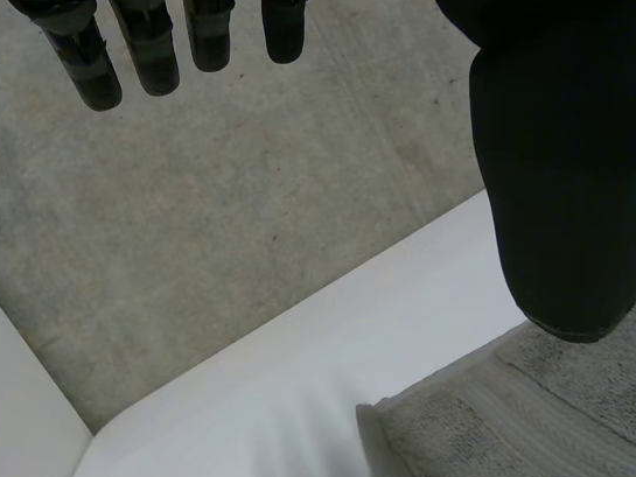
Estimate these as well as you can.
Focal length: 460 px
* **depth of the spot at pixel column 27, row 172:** 0.579 m
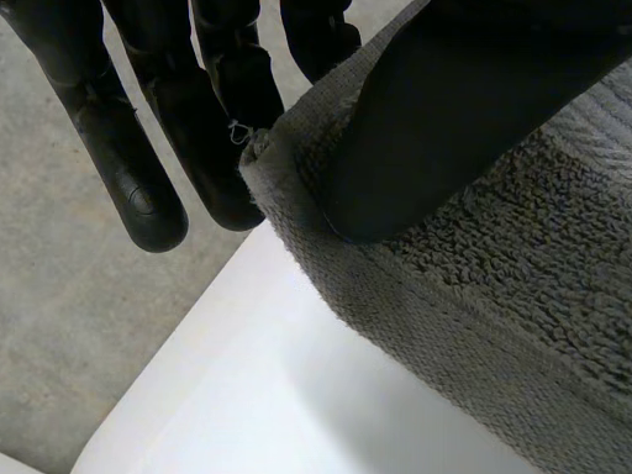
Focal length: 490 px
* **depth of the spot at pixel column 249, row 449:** 0.283 m
